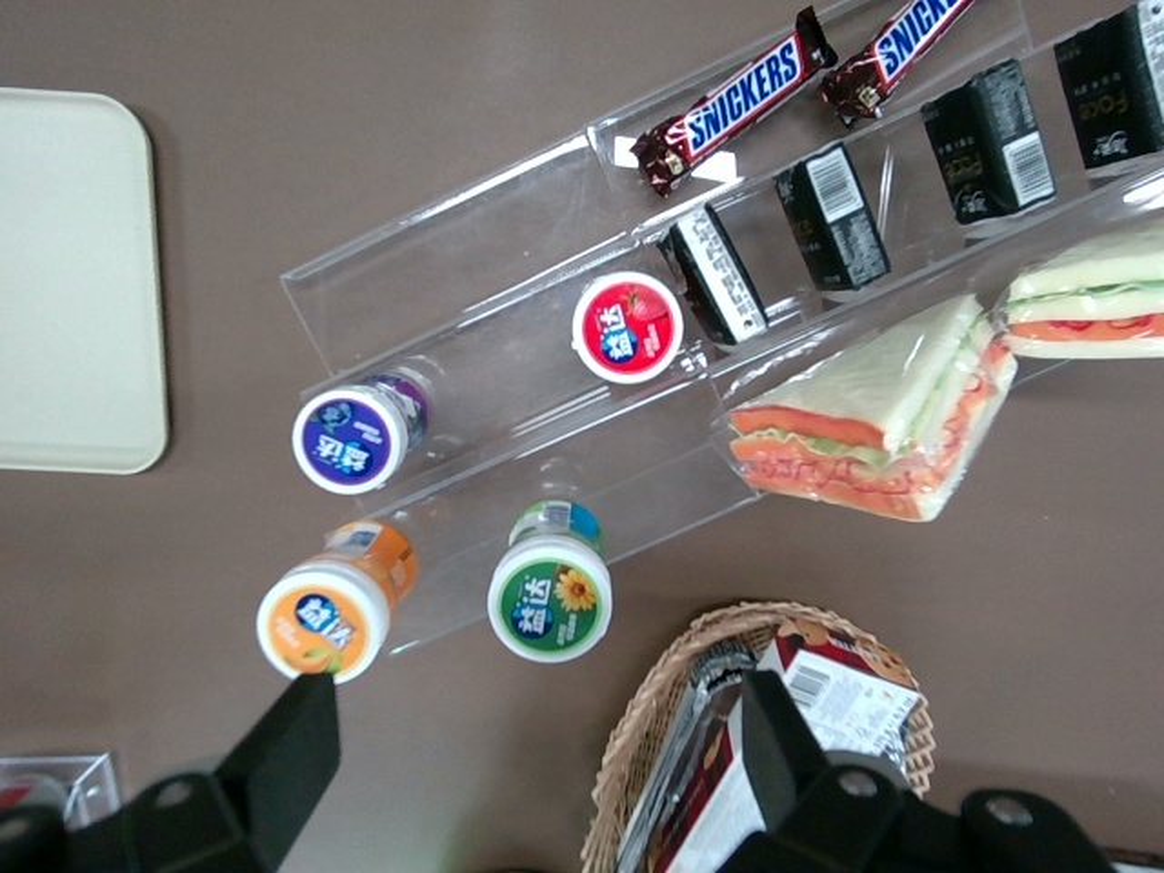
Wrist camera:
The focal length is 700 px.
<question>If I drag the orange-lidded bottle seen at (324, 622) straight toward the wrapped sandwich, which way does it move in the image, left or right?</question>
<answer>Right.</answer>
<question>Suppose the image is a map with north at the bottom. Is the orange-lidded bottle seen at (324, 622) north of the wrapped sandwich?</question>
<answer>Yes.</answer>
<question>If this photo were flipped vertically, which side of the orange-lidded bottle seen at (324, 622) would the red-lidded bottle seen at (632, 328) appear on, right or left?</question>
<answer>Right.</answer>
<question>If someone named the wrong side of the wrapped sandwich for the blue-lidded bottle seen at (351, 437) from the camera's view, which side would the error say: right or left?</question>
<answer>Right.</answer>
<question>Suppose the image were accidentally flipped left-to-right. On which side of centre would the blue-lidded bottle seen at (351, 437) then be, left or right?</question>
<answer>Right.</answer>
